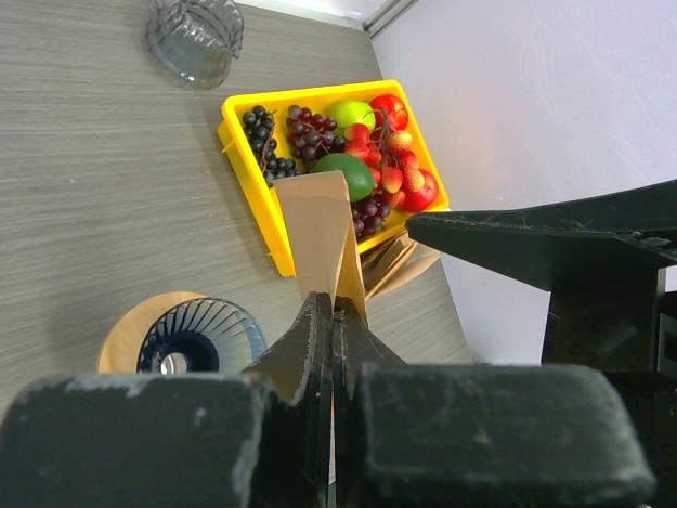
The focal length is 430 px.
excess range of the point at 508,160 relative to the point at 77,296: 314 millimetres
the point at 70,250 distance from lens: 430 millimetres
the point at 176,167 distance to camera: 522 millimetres
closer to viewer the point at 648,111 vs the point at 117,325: the point at 117,325
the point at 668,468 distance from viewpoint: 125 millimetres
